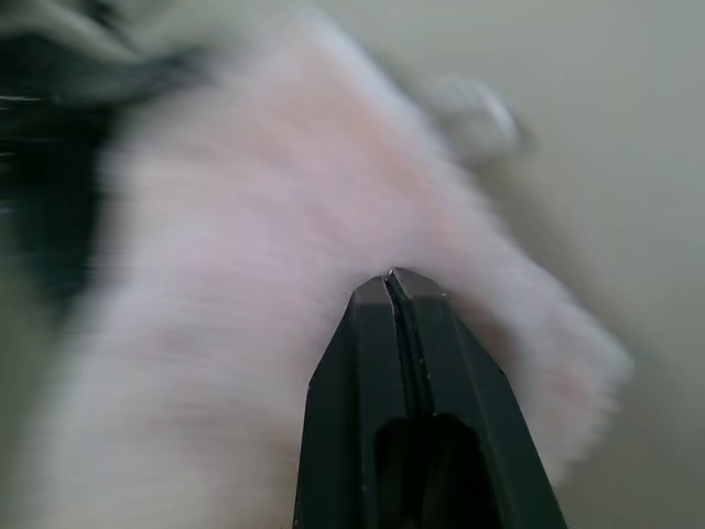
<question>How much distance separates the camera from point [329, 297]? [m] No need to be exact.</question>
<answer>0.09 m</answer>
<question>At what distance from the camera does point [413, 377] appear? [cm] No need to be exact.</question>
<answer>6 cm</answer>
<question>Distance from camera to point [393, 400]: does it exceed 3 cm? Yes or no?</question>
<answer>Yes</answer>
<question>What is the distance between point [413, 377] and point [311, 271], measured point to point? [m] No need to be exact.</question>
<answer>0.04 m</answer>
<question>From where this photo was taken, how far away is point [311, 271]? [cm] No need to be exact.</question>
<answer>10 cm</answer>
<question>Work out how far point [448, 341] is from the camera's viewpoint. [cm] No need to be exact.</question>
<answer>7 cm</answer>
